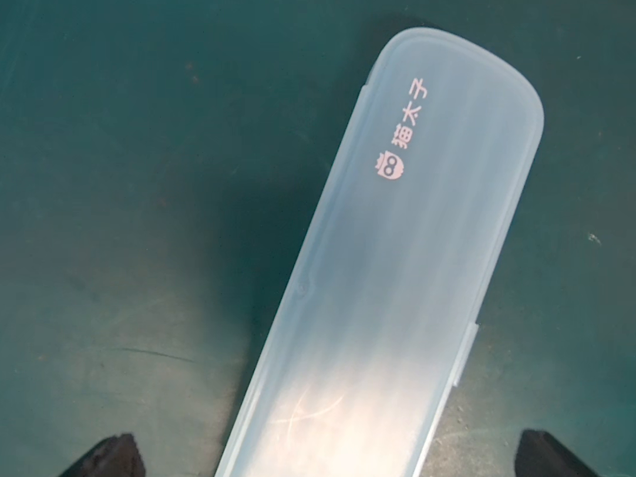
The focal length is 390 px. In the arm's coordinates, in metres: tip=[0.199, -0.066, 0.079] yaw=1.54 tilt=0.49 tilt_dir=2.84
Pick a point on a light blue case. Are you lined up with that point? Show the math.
Light blue case: at (372, 332)
Where the gripper would land: (305, 346)
Gap right in the image ≈ 0.028 m
Gap up in the image ≈ 0.004 m
Image right, in the arm's axes = (cos(yaw), sin(yaw)) = (cos(1.54), sin(1.54)) = (0.031, 1.000)
Image up, in the arm's axes = (-sin(yaw), cos(yaw)) = (-1.000, 0.031)
Move = gap right × image right + gap up × image up = 0.028 × (0.031, 1.000) + 0.004 × (-1.000, 0.031) = (-0.003, 0.028) m
Target = tip + move = (0.199, -0.066) + (-0.003, 0.028) = (0.196, -0.038) m
Distance to move = √((-0.003)² + 0.028²) = 0.028 m
Lined up (within 0.02 m)? 0.028 ≥ 0.02, so no
